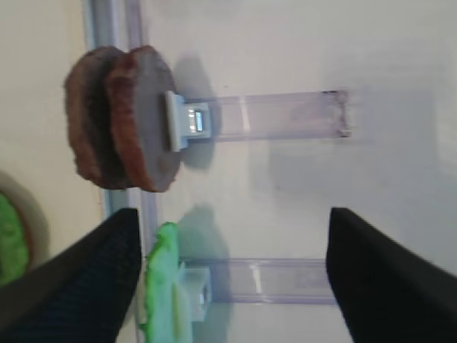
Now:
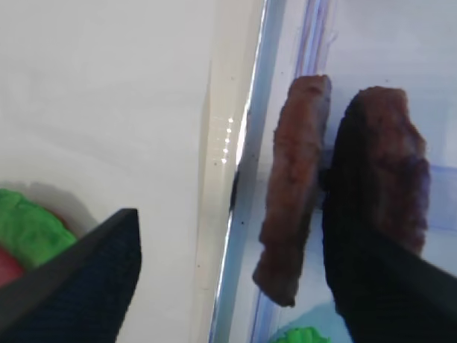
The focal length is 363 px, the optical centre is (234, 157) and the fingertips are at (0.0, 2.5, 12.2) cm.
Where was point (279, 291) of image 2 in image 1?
[88, 173]
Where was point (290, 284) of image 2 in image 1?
[91, 167]
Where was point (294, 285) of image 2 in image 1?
[97, 169]
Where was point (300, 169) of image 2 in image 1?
[74, 97]
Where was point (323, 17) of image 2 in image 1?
[138, 10]
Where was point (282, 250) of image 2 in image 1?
[78, 146]
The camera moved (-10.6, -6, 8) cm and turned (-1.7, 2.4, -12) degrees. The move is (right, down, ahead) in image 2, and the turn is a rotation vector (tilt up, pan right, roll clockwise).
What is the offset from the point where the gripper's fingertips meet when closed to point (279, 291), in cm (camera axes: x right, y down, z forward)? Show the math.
In image 1: (88, 173)
Lens distortion: small
Corrected for the turn = (88, 173) rotated by (1.7, -2.4, 12) degrees = (71, 130)
Shift in x = 71 - 279 = -208 px
Pixels from centre = 71 - 234 = -163 px
Depth = (focal length * move right - pixels from centre * move ahead) / shift = (363 * (-10.6) - (-163) * 8) / (-208) = (-3847.8 - (-1304)) / (-208) = -2543.8 / (-208) = 12.2 cm
Right of the camera = (x - centre x) * depth / focal length = (279 - 234) * 12.2 / 363 = 1.5 cm
Down from the camera = (y - centre y) * depth / focal length = (291 - 157) * 12.2 / 363 = 4.5 cm
From the fingertips = (right, down, depth) - fingertips = (1.5, 4.5, 12.2) - (0.0, 2.5, 12.2) = (1.5, 2.0, 0.0) cm
Would closing now pinch that exact spot? no
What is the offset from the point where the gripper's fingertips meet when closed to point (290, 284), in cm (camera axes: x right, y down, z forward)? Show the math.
In image 1: (91, 167)
Lens distortion: small
Corrected for the turn = (91, 167) rotated by (1.7, -2.4, 12) degrees = (75, 124)
Shift in x = 75 - 290 = -215 px
Pixels from centre = 75 - 234 = -159 px
Depth = (focal length * move right - pixels from centre * move ahead) / shift = (363 * (-10.6) - (-159) * 8) / (-215) = (-3847.8 - (-1272)) / (-215) = -2575.8 / (-215) = 12.0 cm
Right of the camera = (x - centre x) * depth / focal length = (290 - 234) * 12.0 / 363 = 1.9 cm
Down from the camera = (y - centre y) * depth / focal length = (284 - 157) * 12.0 / 363 = 4.2 cm
From the fingertips = (right, down, depth) - fingertips = (1.9, 4.2, 12.0) - (0.0, 2.5, 12.2) = (1.9, 1.7, -0.2) cm
Would closing now pinch that exact spot? maybe
